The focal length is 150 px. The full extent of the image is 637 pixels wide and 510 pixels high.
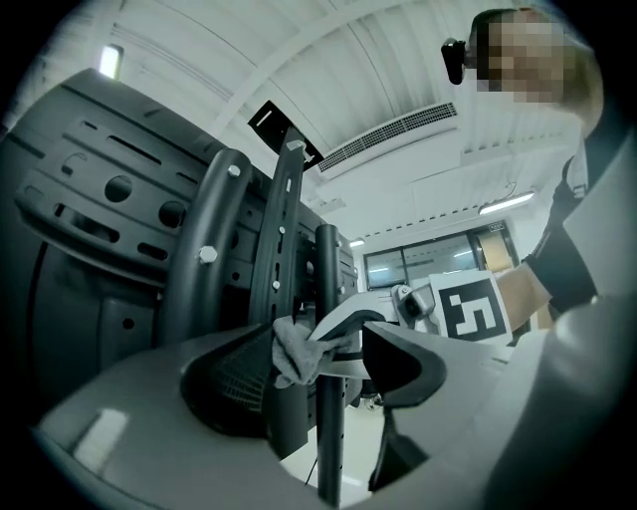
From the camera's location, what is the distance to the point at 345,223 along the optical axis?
3.03m

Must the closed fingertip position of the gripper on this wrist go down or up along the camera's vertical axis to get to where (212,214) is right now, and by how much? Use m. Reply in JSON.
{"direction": "up", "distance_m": 0.085}

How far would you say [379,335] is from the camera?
6.8 cm

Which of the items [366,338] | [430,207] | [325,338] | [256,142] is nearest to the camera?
[366,338]

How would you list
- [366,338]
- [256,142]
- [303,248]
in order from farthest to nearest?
[256,142]
[303,248]
[366,338]

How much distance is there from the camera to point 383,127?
1.01 metres

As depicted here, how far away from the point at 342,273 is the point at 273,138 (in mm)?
475

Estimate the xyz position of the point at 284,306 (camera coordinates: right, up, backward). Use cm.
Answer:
(-4.9, -8.0, -20.9)

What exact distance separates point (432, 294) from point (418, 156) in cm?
168.4

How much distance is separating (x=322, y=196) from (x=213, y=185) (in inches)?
70.42

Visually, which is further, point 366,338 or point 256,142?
point 256,142

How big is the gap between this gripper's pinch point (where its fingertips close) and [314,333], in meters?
0.05

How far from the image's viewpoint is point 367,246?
3760mm

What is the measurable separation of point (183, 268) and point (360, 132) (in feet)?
5.85

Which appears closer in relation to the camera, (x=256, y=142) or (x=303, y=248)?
(x=303, y=248)

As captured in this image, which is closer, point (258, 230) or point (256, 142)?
point (258, 230)

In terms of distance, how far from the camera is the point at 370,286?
3.61 m

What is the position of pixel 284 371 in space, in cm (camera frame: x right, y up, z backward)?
(-2.7, -9.5, -10.0)

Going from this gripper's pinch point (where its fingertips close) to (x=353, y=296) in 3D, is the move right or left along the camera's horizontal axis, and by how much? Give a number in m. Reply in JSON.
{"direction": "right", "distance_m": 0.033}

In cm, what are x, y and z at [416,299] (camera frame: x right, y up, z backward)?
(8.8, -4.2, -11.6)

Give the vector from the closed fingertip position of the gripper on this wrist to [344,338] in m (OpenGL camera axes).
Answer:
(0.022, -0.043, -0.043)

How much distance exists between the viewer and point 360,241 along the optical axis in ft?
9.00

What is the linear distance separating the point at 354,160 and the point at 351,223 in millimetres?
1787

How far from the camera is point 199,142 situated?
0.763 ft

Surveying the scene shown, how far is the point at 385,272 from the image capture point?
3.53 m

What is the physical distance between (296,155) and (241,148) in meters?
1.60

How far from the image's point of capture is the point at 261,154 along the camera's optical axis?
1484 mm
